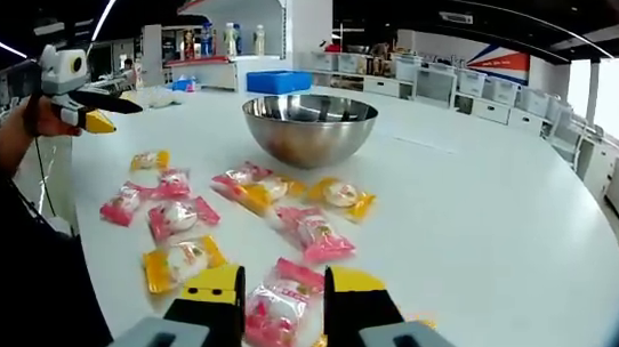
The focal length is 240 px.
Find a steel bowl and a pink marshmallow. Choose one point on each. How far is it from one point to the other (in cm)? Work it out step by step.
Steel bowl: at (308, 128), depth ≈ 27.0 cm
Pink marshmallow: at (275, 317), depth ≈ 12.7 cm
Difference across the image ≈ 13.6 cm
Depth difference = 27.0 - 12.7 = 14.3 cm
Straight-line distance = √(difference across the image² + depth difference²) = √(13.6² + 14.3²) = 19.7 cm
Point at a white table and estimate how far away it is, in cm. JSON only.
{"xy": [479, 219], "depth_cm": 22.0}
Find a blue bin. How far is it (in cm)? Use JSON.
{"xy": [278, 81], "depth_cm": 98.2}
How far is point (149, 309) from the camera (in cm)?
13.3
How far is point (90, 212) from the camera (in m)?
0.229
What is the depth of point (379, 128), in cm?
56.1
